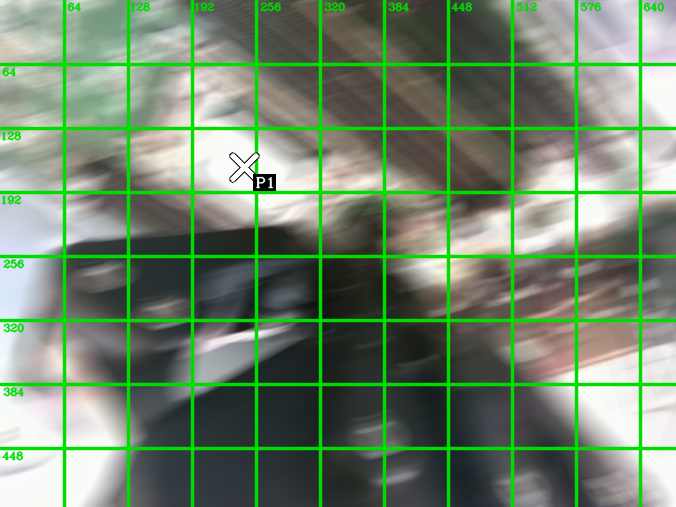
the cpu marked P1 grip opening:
43 mm
